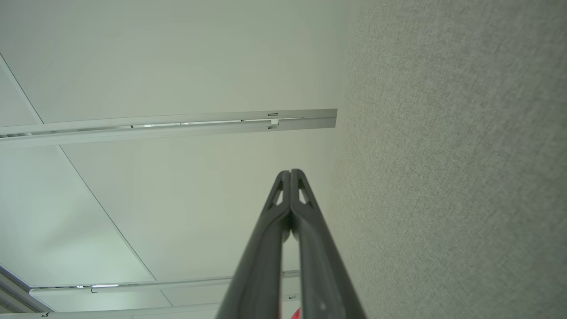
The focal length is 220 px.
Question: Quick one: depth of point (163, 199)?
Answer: 85.9 centimetres

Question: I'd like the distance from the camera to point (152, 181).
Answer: 81.1 centimetres

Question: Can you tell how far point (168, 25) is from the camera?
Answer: 58.8 centimetres

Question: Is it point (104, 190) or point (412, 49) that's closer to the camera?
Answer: point (412, 49)

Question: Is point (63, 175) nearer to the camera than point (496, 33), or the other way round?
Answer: point (496, 33)

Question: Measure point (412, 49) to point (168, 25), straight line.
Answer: 64.4 centimetres

